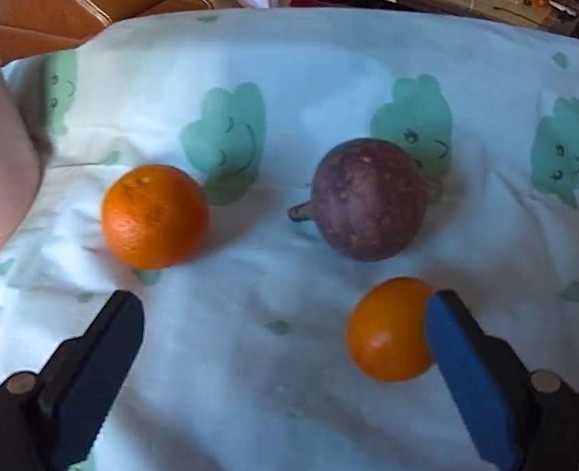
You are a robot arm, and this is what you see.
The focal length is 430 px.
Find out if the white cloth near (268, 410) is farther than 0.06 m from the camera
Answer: yes
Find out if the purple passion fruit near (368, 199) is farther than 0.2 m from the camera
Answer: no
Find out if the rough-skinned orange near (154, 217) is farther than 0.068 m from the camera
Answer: yes
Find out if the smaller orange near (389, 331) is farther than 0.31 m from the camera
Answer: no
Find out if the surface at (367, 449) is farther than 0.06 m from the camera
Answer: yes
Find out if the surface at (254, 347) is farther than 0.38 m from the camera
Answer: no
